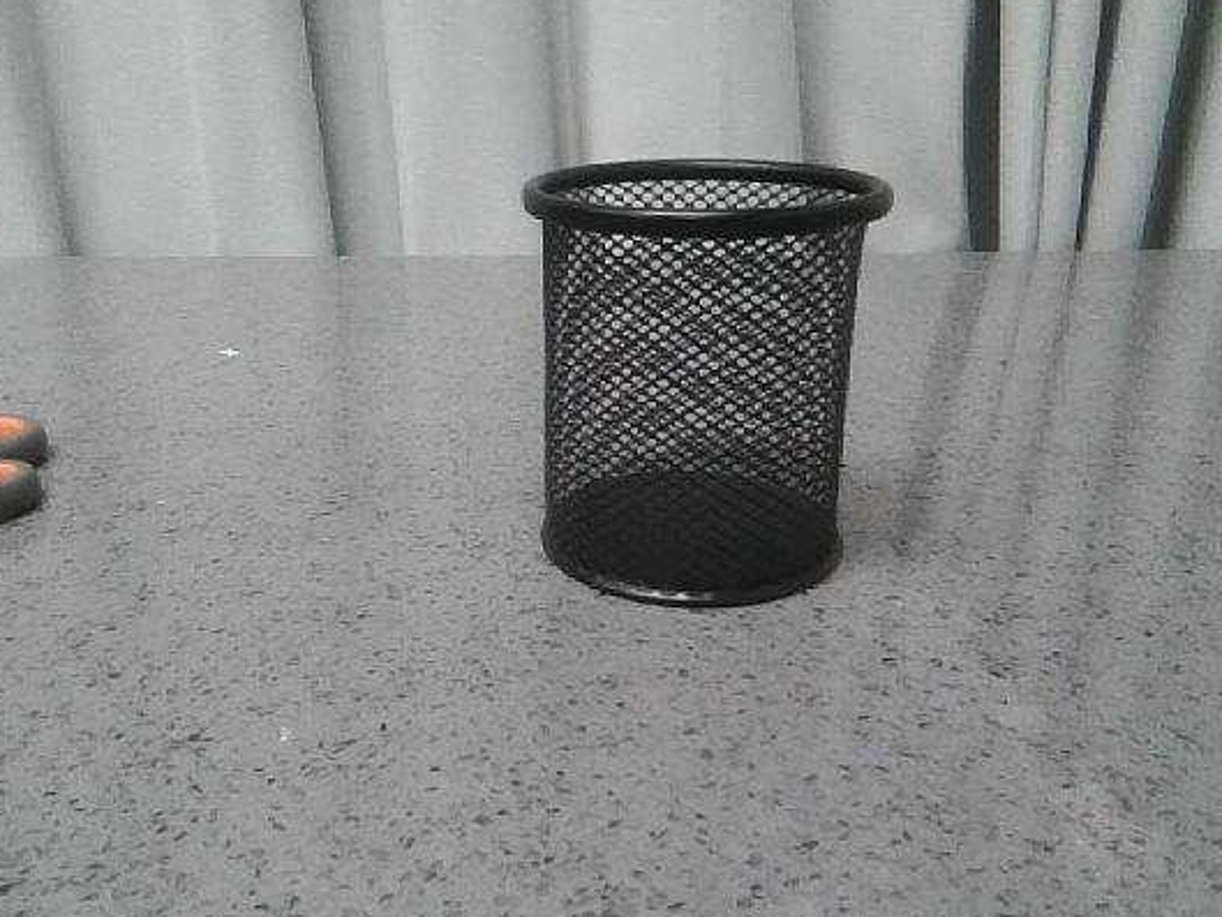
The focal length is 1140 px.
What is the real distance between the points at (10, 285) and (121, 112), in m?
0.12
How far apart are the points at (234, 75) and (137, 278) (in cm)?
15.1
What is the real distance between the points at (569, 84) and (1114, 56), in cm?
32.0
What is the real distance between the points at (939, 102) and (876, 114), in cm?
3.6
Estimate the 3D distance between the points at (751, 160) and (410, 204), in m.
0.20
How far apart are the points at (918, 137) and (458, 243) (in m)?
0.28
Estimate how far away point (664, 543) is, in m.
0.28
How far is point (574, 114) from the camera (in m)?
0.70
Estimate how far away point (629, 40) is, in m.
0.64
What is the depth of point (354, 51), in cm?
67.6
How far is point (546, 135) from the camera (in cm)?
66.7
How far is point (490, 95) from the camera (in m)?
0.64
